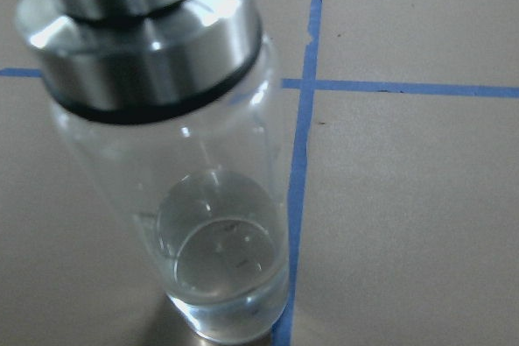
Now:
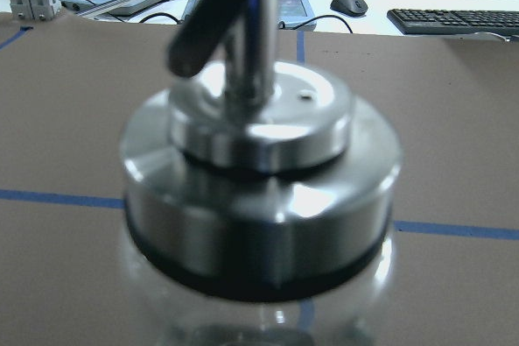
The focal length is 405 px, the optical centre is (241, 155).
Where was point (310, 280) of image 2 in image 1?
moved
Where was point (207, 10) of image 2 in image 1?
moved
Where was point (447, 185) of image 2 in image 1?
[465, 44]
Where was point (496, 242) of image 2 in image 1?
[502, 101]
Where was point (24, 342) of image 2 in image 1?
[61, 192]
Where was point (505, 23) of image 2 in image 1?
out of view
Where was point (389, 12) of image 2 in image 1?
out of view
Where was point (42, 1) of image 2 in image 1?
out of view
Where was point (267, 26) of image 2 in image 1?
moved
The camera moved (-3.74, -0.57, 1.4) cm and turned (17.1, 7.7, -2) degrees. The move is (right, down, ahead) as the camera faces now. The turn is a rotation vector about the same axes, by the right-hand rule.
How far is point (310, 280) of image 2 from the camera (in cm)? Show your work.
In image 1: it moved, so can't triangulate
Depth ≈ 7.4 cm
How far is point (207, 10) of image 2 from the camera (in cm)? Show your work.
In image 1: it moved, so can't triangulate
Depth ≈ 6.4 cm
